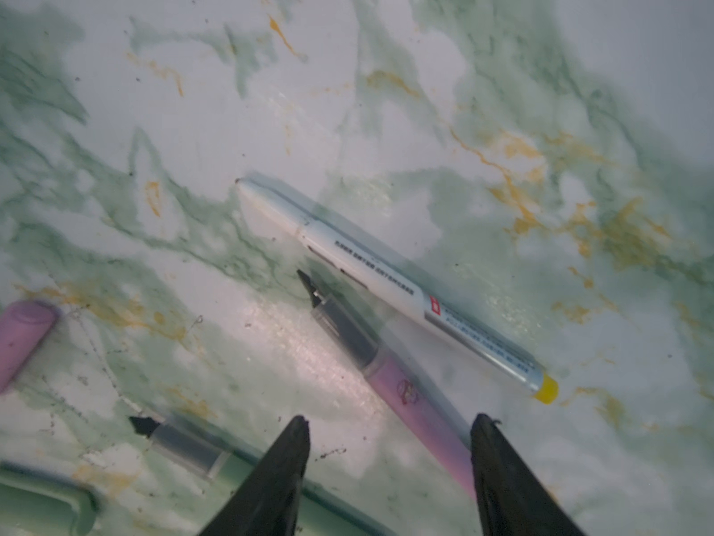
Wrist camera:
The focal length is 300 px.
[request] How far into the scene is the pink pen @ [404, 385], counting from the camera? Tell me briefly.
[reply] 10.9 cm, roughly.
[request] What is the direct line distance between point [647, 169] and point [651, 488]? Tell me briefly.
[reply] Straight line: 11.3 cm.
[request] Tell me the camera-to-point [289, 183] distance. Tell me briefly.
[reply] I'd say 10.9 cm.
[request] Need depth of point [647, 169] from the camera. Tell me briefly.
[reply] The depth is 8.8 cm.
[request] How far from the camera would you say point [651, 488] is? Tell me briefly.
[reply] 10.8 cm from the camera.
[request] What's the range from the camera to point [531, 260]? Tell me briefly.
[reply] 10.0 cm from the camera.
